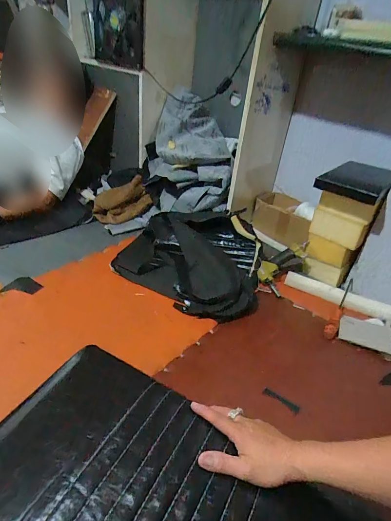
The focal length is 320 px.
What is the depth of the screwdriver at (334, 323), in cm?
94.0
